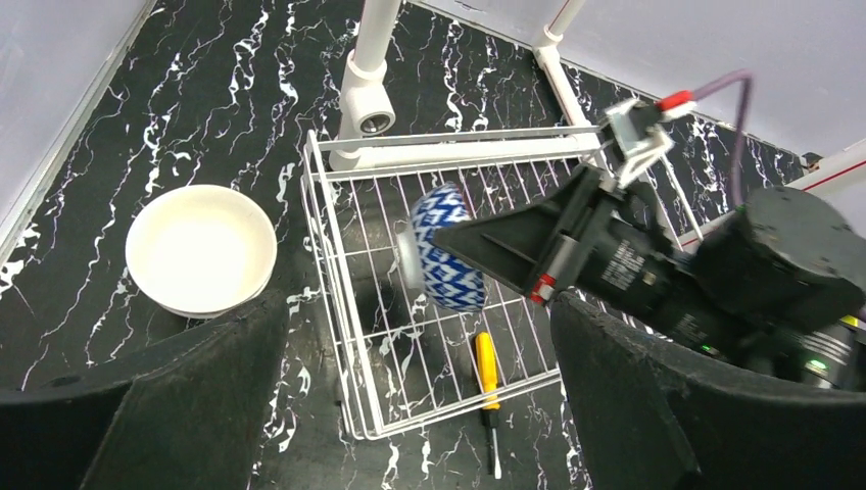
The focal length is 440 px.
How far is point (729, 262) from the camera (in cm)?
23.7
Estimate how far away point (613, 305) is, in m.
0.304
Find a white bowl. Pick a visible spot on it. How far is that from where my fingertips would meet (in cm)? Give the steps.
Where the fingertips would meet: at (418, 302), depth ≈ 14.9 cm
White bowl: at (201, 250), depth ≈ 41.3 cm
Ahead = object depth - fingertip depth = 41.3 - 14.9 = 26.4 cm
Right of the fingertips ≈ -20.7 cm
Down from the fingertips ≈ -1.6 cm
Straight-line distance = √(ahead² + right² + down²) = √(26.4² + (-20.7)² + (-1.6)²) = 33.6 cm
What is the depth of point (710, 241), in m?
0.252
